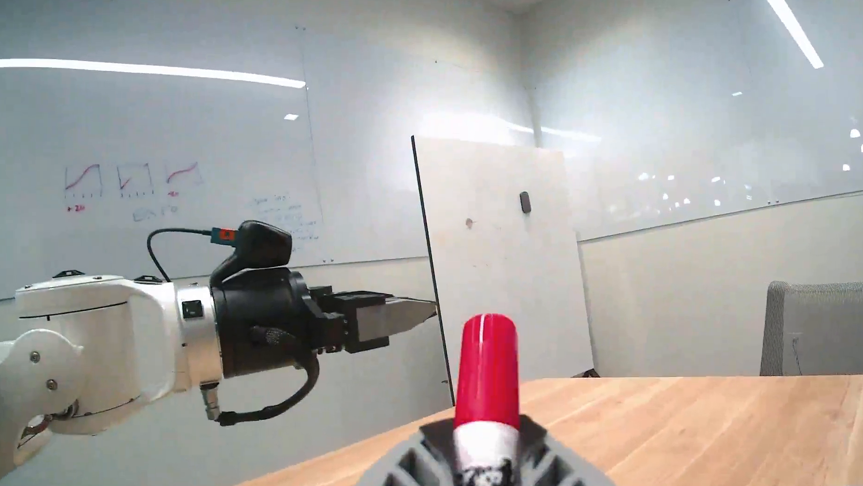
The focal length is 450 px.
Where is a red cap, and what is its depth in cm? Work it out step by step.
Location: (488, 386)
Endpoints: (459, 369), (518, 372)
Span in the image = √((518 - 459)² + (372 - 369)²) = 59 px
Real span ≈ 1.8 cm
Depth = focal length · real span / span in the image = 450 · 1.8 / 59 = 13.7 cm
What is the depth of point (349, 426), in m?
2.164
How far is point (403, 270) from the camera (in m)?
2.447
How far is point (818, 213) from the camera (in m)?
2.125
